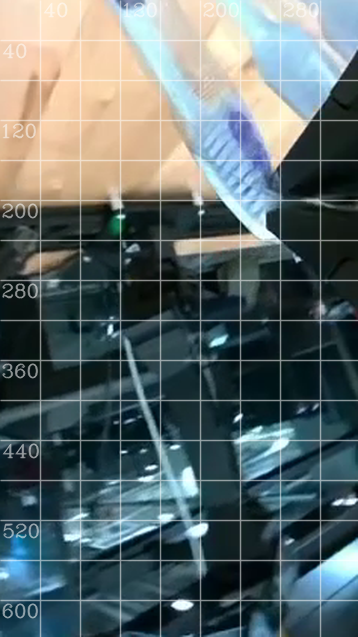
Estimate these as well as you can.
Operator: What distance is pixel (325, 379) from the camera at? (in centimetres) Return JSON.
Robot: {"value_cm": 432.9}
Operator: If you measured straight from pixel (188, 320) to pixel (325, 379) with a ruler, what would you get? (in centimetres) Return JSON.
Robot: {"value_cm": 405.2}
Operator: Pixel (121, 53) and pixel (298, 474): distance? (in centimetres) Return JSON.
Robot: {"value_cm": 402.2}
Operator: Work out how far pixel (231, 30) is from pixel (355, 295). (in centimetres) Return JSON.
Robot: {"value_cm": 33.9}
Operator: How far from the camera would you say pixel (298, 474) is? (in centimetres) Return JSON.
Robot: {"value_cm": 396.7}
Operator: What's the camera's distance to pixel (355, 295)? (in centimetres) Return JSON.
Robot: {"value_cm": 6.5}
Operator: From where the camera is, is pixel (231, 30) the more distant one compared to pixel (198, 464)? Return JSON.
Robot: {"value": false}
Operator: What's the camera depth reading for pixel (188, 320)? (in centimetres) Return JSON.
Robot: {"value_cm": 52.0}
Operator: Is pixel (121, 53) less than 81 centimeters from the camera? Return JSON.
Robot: {"value": true}
